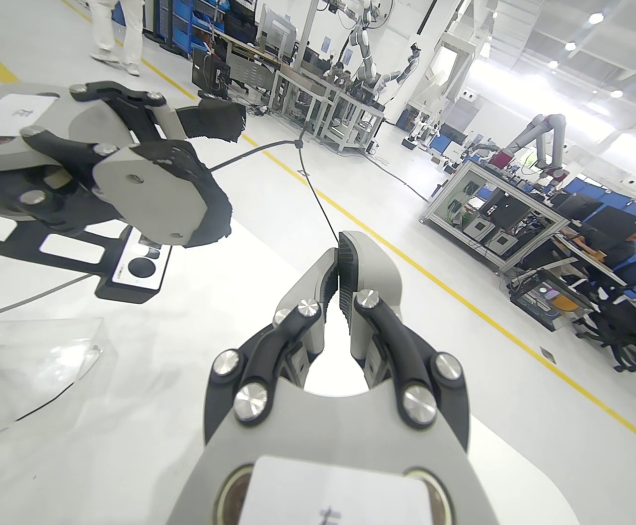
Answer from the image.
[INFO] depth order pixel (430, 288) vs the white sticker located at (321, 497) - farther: pixel (430, 288)
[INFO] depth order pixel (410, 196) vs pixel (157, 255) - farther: pixel (410, 196)
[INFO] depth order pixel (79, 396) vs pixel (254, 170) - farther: pixel (254, 170)
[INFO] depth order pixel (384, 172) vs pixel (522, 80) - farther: pixel (522, 80)
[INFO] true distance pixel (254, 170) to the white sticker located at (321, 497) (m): 2.35
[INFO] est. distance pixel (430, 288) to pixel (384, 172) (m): 2.75
